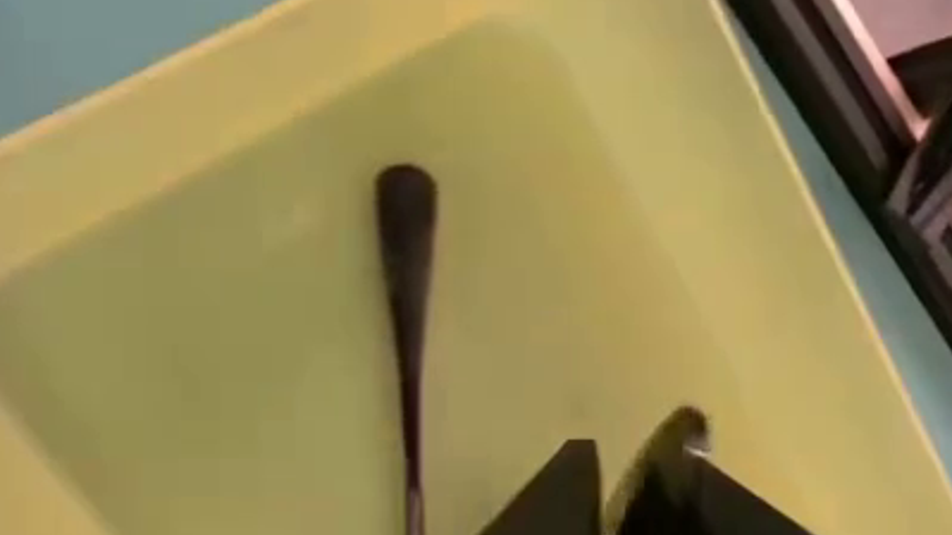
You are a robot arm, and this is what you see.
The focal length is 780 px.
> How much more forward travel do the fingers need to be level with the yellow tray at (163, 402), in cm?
8.0 centimetres
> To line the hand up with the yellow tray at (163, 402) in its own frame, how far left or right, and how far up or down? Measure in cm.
Left: 11.1 centimetres, down: 2.3 centimetres
